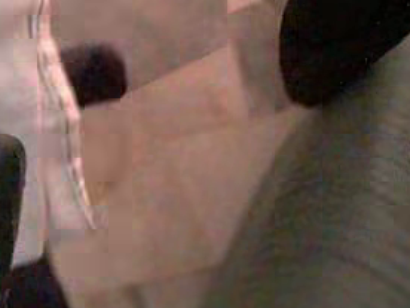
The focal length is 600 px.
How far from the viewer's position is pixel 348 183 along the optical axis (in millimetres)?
657

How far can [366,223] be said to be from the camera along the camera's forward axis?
2.038 ft

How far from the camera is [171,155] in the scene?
3.184 feet

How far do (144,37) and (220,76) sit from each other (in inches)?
5.95

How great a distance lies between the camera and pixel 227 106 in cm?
104.6

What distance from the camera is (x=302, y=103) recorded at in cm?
81.7

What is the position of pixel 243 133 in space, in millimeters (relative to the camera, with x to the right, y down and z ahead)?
(64, -38, 1044)

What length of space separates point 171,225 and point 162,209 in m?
0.029

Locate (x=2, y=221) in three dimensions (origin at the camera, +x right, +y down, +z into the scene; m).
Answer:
(-0.030, 0.010, 0.088)

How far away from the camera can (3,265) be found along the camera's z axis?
0.092 m

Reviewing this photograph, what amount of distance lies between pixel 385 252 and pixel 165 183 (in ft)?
1.388

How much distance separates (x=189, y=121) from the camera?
3.292 ft

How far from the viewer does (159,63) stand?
3.314 ft

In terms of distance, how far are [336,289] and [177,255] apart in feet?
1.265

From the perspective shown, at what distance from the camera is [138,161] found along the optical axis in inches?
37.15

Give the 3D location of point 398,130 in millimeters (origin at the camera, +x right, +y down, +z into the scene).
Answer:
(218, -28, 685)
